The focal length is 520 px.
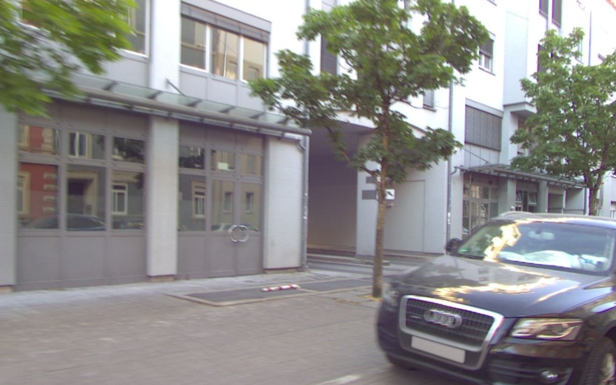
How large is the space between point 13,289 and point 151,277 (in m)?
2.78

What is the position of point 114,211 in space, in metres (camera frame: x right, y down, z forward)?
(-3.90, 0.36, 10.02)

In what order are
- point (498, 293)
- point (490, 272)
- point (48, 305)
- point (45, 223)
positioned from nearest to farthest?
point (498, 293) < point (490, 272) < point (48, 305) < point (45, 223)

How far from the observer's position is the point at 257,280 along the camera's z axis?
11.2m

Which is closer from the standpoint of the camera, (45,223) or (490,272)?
(490,272)

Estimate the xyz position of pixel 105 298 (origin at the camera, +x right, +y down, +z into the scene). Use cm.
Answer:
(-330, 166, 801)

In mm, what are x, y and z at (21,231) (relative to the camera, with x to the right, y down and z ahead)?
(-5147, 655, 8685)

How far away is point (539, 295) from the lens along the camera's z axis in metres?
4.07

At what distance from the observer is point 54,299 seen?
25.4 ft

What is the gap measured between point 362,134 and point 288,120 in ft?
25.8

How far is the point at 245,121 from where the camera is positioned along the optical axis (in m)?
11.1

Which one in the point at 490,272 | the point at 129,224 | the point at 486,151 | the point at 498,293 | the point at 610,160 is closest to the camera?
the point at 498,293

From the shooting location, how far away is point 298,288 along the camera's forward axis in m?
10.1

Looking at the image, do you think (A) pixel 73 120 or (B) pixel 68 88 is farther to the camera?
(A) pixel 73 120

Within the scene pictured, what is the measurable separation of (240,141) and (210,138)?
867 millimetres

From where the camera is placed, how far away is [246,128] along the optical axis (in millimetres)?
12675

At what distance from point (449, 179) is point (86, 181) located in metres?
15.1

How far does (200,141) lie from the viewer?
1167cm

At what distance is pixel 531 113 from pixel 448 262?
56.2ft

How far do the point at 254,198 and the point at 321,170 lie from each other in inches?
379

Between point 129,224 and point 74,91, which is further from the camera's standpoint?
point 129,224

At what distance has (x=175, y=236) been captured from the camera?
10923 mm

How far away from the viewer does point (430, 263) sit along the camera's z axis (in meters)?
5.11
